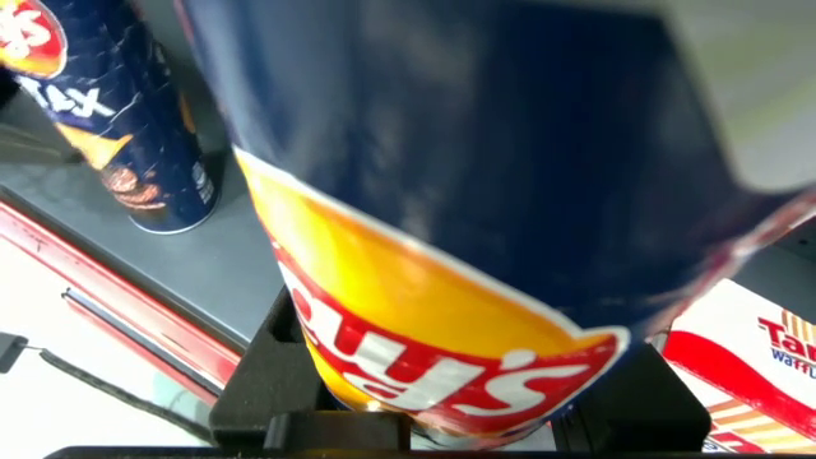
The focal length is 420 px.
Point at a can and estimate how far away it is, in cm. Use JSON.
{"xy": [83, 56], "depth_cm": 19.0}
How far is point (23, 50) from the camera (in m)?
0.180
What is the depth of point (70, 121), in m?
0.214
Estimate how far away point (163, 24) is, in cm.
42.9
